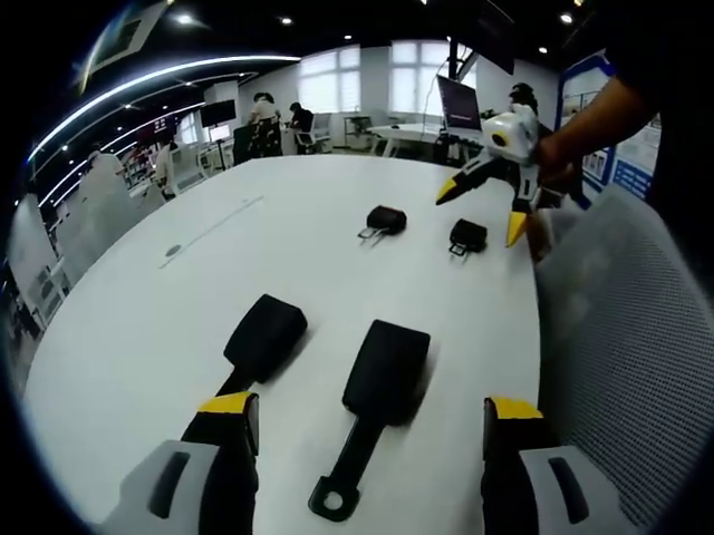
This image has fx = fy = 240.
* **depth excess of the spot at x=194, y=152 over the spot at x=533, y=271 (centimetres):** 146.7
* **the spot at x=428, y=453 distance from lens (centimetres):** 13.2
* **Distance (the spot at x=426, y=87, the spot at x=405, y=473) (centimetres):** 392.9
* **the spot at x=426, y=87 camera range (centimetres):** 248.6
